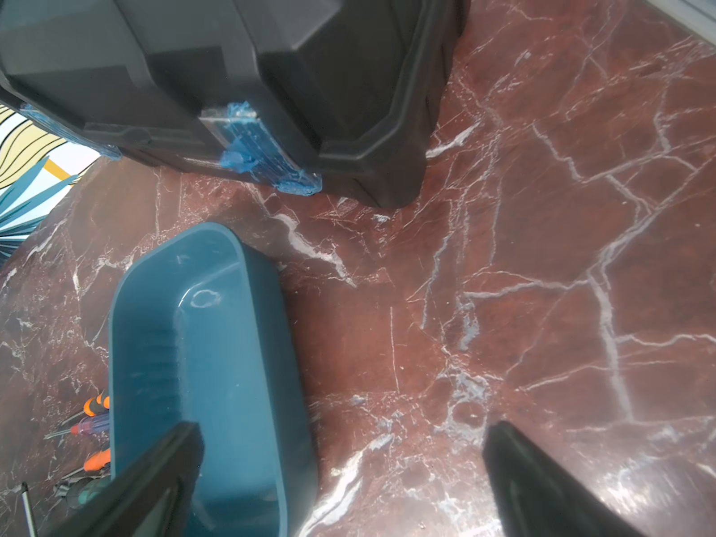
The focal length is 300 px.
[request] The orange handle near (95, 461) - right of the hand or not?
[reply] Nope
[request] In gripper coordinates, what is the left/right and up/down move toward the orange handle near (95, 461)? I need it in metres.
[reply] 0.27 left, 0.24 down
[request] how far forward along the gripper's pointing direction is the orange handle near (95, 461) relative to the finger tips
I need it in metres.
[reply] 0.14
